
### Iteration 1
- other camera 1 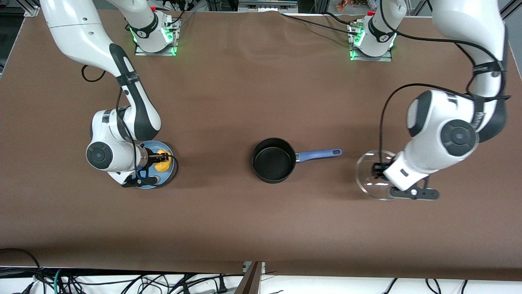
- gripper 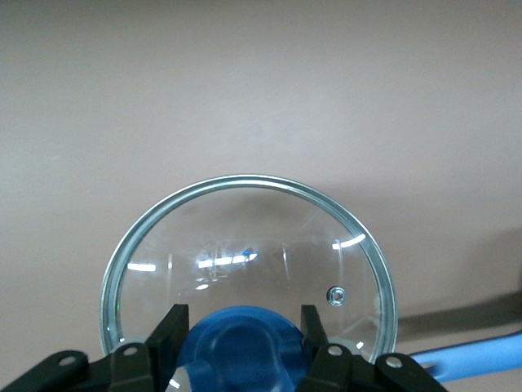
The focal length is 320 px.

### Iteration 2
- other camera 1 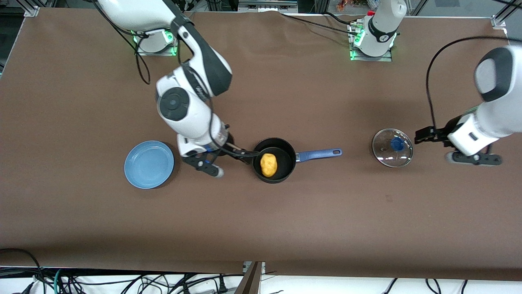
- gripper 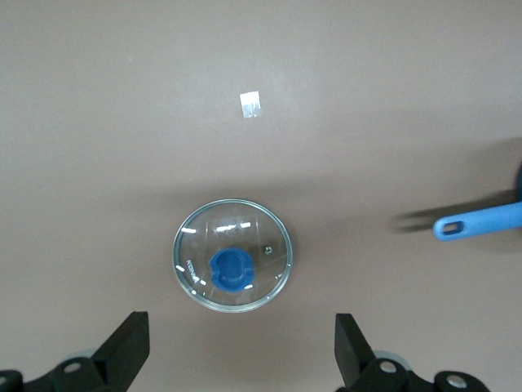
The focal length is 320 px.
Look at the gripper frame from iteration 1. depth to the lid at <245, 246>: 37.4 cm.
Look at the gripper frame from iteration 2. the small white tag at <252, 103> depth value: 41.4 cm.
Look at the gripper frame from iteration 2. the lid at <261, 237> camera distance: 44.8 cm.
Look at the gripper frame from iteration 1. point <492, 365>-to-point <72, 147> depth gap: 8.7 cm.
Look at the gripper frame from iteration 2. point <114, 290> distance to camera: 45.7 cm.
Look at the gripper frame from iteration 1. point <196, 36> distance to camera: 35.0 cm.
